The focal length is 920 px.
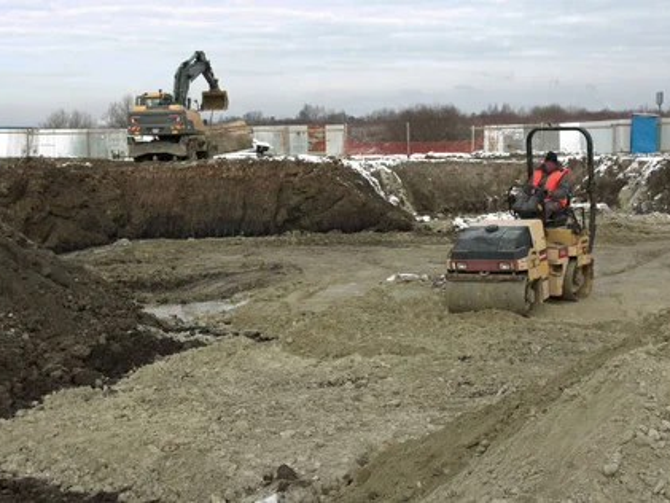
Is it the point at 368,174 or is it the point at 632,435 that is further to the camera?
the point at 368,174

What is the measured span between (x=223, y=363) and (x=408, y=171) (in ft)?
60.1

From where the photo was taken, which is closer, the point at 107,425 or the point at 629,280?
the point at 107,425

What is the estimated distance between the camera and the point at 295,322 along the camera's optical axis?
462 inches

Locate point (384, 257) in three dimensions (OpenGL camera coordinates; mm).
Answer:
(996, -112, -18458)

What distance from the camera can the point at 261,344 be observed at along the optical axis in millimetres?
10461

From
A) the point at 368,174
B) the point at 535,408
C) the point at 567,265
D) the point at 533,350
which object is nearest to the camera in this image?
the point at 535,408

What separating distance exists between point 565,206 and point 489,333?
93.1 inches

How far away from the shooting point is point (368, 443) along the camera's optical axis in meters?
6.80

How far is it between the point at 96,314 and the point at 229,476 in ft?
17.0

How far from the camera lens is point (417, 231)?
73.6 feet

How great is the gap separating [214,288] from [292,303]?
2183mm

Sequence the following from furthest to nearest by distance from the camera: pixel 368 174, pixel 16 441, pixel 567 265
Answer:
pixel 368 174
pixel 567 265
pixel 16 441

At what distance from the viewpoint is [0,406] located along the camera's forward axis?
8.13 meters

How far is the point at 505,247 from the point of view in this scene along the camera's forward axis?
416 inches

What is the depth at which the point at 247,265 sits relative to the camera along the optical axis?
17.4 m

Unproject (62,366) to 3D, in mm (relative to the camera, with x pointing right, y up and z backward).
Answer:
(-2713, -1152, -9286)

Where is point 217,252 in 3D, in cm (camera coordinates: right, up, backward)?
(-248, -2, -1949)

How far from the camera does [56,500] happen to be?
622 cm

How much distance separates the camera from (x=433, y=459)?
5.69 metres

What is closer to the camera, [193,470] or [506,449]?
[506,449]

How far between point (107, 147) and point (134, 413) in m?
35.5

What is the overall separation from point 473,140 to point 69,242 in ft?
73.4
